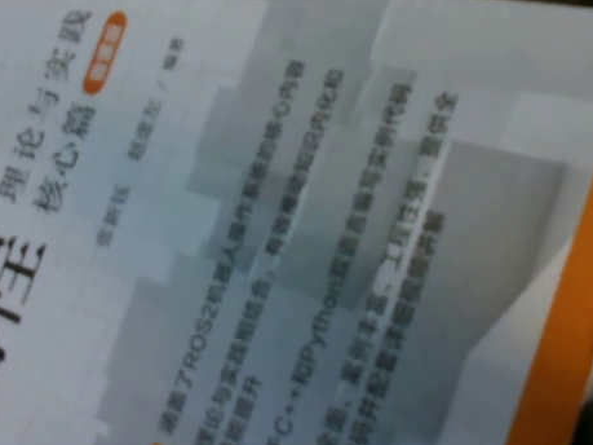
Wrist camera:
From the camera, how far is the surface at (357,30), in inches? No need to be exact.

I'd say 5 inches.

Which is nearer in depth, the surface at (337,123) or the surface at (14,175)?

The surface at (337,123) is nearer.

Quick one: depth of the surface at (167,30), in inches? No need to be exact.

It's roughly 6 inches from the lens.

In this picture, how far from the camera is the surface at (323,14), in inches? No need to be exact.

Close to 5 inches.

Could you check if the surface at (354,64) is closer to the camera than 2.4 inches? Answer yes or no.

No

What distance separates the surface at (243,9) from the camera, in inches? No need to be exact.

It's roughly 6 inches from the lens.

